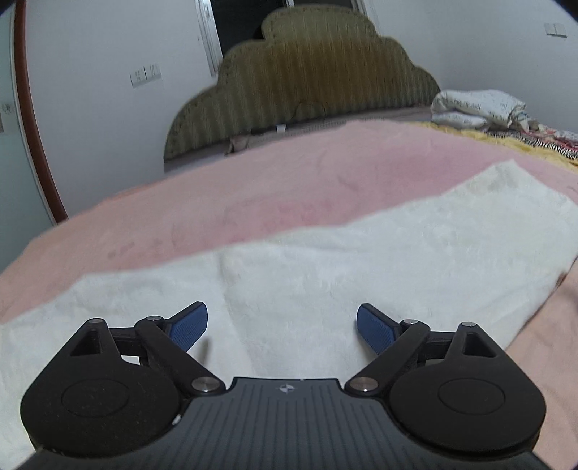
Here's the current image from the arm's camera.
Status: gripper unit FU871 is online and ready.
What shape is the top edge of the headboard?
The top edge is a stepped, scalloped arch that is highest in the middle.
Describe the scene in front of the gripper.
The gripper is over a bed with a pink cover and a large piece of white fabric spread across it. A greenish-beige headboard stands at the far end against a pale wall, with a dark window behind it. Some folded or bunched fabrics lie near the upper right.
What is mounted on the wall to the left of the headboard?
A white switch or outlet plate
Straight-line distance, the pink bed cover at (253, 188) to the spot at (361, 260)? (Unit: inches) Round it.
10 in
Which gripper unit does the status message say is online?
The gripper unit that is online is FU871.
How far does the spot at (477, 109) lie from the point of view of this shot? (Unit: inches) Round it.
26 in
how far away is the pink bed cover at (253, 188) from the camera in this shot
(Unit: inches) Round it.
16 in
